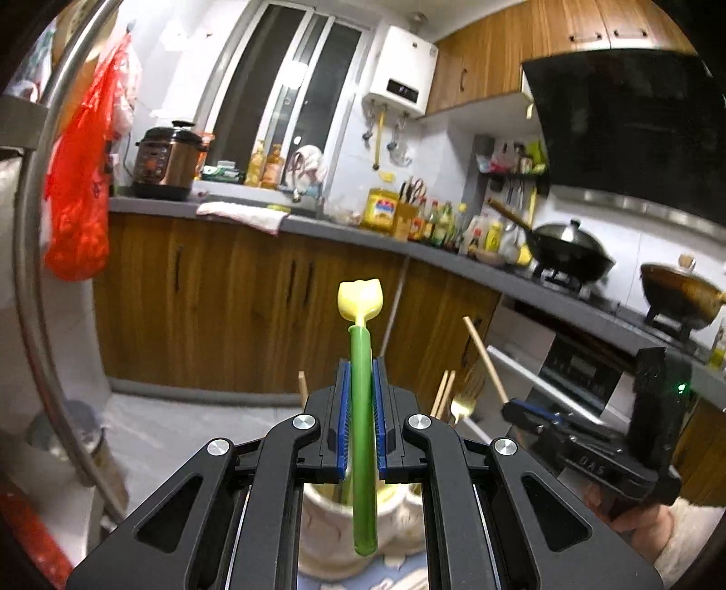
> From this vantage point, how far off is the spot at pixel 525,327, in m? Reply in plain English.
0.61 meters or so.
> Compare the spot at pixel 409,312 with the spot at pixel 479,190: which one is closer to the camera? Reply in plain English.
The spot at pixel 409,312 is in front.
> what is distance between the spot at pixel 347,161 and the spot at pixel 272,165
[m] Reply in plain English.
Somewhere around 0.41 meters.
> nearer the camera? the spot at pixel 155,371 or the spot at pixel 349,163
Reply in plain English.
The spot at pixel 155,371 is closer.
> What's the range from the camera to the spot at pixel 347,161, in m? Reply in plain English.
Approximately 1.43 meters.
